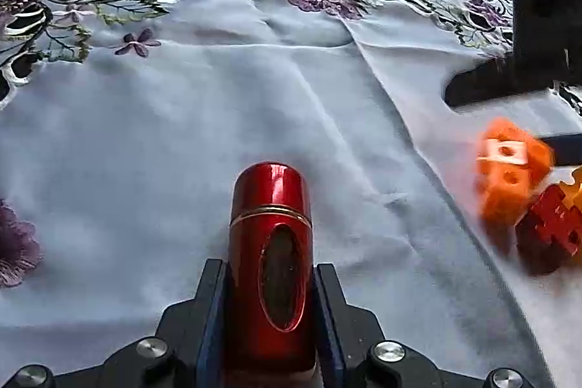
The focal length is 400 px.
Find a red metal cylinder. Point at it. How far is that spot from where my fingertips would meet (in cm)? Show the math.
Where the fingertips would meet: at (264, 274), depth ≈ 13.1 cm
Red metal cylinder: at (270, 224), depth ≈ 11.7 cm
Forward = object depth - fingertip depth = 11.7 - 13.1 = -1.4 cm
Right of the fingertips ≈ 0.2 cm
Down from the fingertips ≈ -1.9 cm
Total distance = √(forward² + right² + down²) = √((-1.4)² + 0.2² + (-1.9)²) = 2.4 cm
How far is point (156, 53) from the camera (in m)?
0.202
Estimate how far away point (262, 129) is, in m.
0.178
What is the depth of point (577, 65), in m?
0.102
